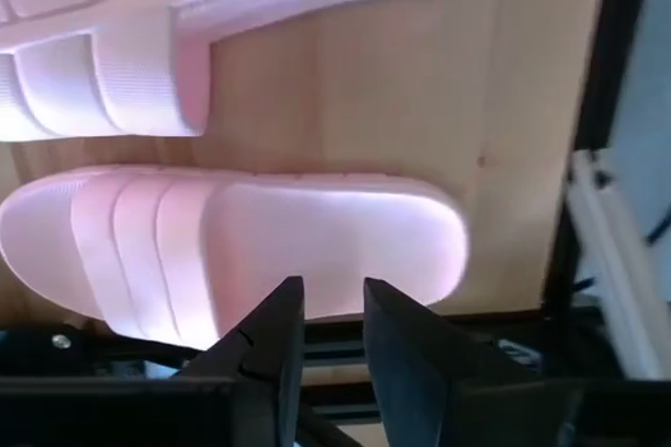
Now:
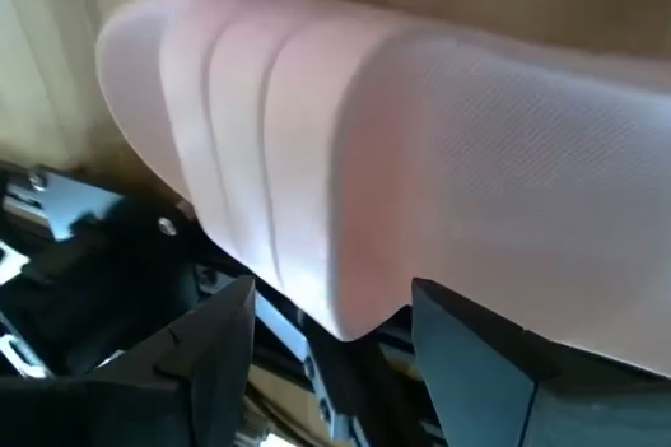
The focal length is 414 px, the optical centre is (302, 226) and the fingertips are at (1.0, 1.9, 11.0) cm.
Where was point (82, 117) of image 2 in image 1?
out of view
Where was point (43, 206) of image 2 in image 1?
out of view
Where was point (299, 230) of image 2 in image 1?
[186, 296]
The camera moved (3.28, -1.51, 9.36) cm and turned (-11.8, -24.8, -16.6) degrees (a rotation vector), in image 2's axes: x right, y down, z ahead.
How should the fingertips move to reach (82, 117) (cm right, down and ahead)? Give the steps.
Same point in image 1: out of view, so can't triangulate
Depth ≈ 23.9 cm
Right of the camera ≈ -12.9 cm
Down from the camera ≈ -6.4 cm
From the fingertips = (right, down, depth) - fingertips = (-12.9, -6.4, 23.9) - (1.0, 1.9, 11.0) = (-13.9, -8.3, 12.9) cm
Between the fingers? no
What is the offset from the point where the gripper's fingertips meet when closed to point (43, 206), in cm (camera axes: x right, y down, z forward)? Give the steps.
Same point in image 1: out of view, so can't triangulate
Depth ≈ 26.2 cm
Right of the camera ≈ -16.6 cm
Down from the camera ≈ -1.3 cm
From the fingertips = (right, down, depth) - fingertips = (-16.6, -1.3, 26.2) - (1.0, 1.9, 11.0) = (-17.6, -3.2, 15.2) cm
Between the fingers? no
